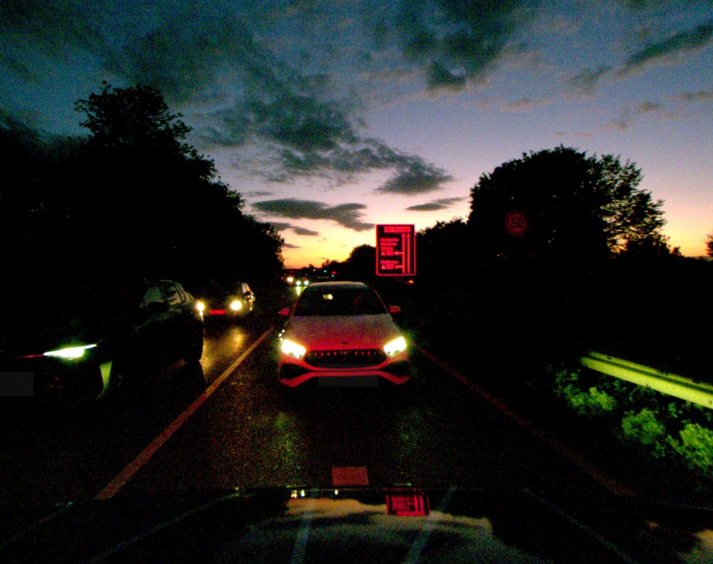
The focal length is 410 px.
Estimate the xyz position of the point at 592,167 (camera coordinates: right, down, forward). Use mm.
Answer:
(17564, -8665, 33059)

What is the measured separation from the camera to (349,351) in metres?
5.11

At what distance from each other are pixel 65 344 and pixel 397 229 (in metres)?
23.3

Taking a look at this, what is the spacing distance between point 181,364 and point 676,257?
76832 mm

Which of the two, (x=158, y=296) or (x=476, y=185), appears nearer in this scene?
(x=158, y=296)

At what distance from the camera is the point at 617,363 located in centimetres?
469

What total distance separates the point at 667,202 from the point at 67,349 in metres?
36.0

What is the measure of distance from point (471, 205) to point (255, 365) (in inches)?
1538

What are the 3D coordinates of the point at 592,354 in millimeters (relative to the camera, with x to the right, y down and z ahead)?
(2837, 880, 5342)

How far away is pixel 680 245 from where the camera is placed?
67502 mm

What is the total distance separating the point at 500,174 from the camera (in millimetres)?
39250

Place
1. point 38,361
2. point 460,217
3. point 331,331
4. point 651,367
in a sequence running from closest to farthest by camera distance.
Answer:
point 38,361 → point 651,367 → point 331,331 → point 460,217

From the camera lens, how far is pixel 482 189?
40.7 m

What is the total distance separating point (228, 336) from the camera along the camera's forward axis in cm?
1175

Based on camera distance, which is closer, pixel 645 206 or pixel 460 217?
pixel 645 206

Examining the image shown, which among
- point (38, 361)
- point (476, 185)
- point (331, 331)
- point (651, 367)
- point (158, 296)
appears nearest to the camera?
point (38, 361)

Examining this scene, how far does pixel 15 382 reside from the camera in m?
3.75

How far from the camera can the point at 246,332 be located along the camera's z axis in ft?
41.0

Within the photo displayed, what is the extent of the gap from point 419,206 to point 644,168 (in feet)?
58.3

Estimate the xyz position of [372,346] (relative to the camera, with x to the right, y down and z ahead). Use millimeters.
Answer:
(161, 821, 5308)

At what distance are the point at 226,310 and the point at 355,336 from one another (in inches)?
375

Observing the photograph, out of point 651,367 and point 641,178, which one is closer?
point 651,367

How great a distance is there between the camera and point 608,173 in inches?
1239
